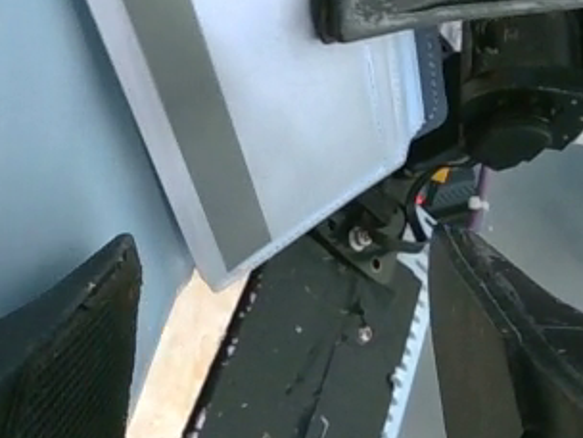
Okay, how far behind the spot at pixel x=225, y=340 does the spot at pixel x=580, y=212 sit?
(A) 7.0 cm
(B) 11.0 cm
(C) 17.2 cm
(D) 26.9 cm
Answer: (D) 26.9 cm
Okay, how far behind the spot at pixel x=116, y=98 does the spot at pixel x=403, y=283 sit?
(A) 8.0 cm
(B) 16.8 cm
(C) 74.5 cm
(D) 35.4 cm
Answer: (D) 35.4 cm
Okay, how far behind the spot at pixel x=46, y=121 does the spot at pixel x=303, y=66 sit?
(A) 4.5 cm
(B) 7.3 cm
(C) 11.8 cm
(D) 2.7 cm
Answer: (A) 4.5 cm
